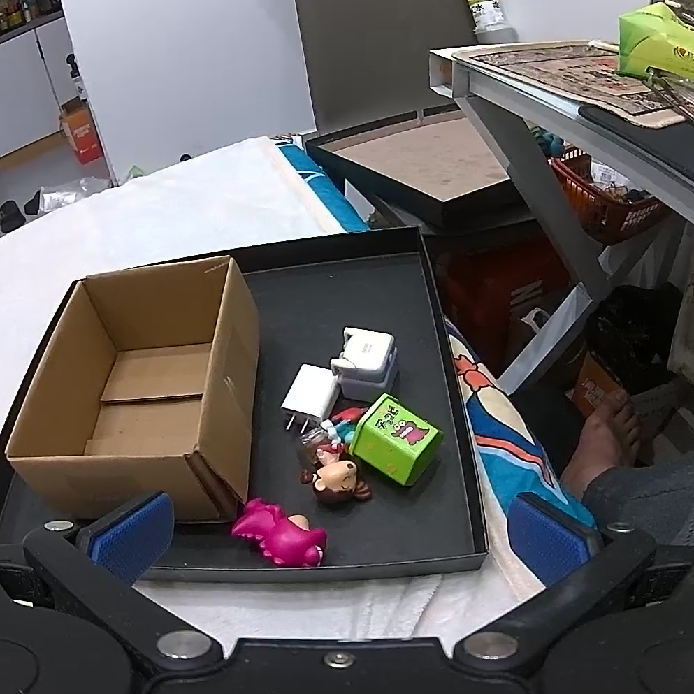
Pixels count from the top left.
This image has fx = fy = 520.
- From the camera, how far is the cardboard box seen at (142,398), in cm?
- 43.8 centimetres
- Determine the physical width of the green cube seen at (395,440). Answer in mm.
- 57 millimetres
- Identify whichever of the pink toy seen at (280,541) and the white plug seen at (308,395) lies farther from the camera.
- the white plug
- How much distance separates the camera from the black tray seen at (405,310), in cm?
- 48.6 centimetres
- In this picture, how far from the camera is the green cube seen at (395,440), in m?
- 0.346 metres
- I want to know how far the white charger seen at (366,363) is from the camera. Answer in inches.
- 15.5 inches
